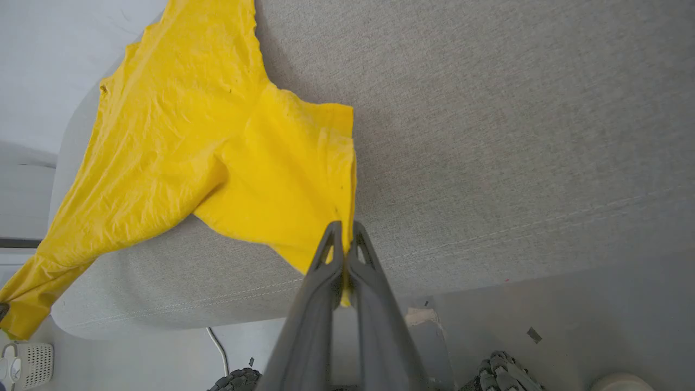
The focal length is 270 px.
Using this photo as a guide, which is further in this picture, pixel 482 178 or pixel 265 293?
pixel 265 293

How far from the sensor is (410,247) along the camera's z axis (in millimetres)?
183

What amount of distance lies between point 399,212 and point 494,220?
2.31 inches

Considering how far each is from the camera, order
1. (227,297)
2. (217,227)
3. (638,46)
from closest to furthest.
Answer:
(638,46) → (217,227) → (227,297)

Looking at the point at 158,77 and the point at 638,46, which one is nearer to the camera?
the point at 638,46

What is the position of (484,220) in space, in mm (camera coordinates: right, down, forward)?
(85, 16, 164)

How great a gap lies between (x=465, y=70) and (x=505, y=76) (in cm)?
2.4

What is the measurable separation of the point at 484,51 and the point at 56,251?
17.50 inches

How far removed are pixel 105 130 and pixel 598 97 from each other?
0.52 meters

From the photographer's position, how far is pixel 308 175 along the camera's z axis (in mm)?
163

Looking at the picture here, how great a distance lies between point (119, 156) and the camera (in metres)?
0.31

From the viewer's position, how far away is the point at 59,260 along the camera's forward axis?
274 mm

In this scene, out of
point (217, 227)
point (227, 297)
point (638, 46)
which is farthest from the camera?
point (227, 297)

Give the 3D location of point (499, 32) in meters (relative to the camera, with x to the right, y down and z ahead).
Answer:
(0.093, -0.098, 0.158)

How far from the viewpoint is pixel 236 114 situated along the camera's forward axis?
0.23 m

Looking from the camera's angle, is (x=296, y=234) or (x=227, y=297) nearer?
(x=296, y=234)

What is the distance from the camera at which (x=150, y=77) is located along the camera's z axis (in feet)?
1.02

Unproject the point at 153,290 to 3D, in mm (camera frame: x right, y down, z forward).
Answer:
(-231, 115, 313)

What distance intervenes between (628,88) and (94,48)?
36.86 inches

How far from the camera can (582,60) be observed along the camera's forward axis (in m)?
0.14

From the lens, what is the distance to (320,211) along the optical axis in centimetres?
15.9

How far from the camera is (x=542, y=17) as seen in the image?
0.15 meters

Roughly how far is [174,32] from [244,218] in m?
0.26
